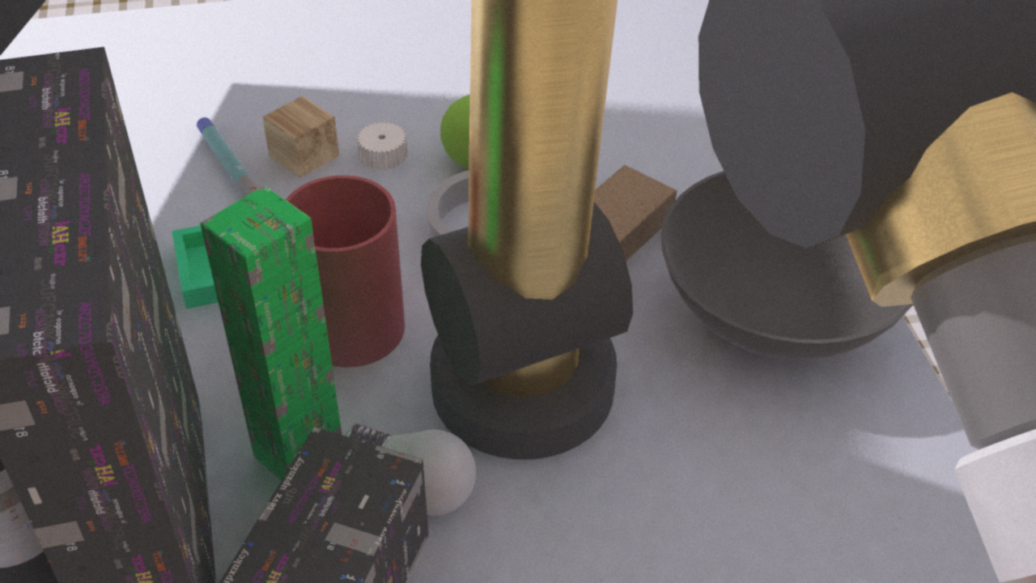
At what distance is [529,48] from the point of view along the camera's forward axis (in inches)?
22.74

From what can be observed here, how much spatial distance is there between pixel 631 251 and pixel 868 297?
0.172 m

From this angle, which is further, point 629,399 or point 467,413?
point 629,399

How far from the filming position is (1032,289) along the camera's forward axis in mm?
363

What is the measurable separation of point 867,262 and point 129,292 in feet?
1.067

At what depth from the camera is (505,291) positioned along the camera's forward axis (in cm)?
70.4

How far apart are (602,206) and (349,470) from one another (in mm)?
323

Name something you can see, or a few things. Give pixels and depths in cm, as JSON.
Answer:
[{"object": "gear", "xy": [382, 146], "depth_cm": 97.9}, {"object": "block", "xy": [301, 136], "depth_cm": 95.4}]

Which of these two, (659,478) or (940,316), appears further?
(659,478)

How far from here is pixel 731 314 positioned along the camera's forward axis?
2.855ft

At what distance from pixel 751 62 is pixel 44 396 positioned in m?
0.299

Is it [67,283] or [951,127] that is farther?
[67,283]

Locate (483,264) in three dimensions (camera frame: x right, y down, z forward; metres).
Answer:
(-0.020, -0.016, 0.704)

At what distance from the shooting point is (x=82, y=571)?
22.36 inches

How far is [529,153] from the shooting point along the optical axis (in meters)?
0.626

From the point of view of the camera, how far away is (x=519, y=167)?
24.98 inches

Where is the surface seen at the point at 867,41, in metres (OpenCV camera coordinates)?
(0.101, -0.072, 0.355)

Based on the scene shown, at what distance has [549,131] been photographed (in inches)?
24.23
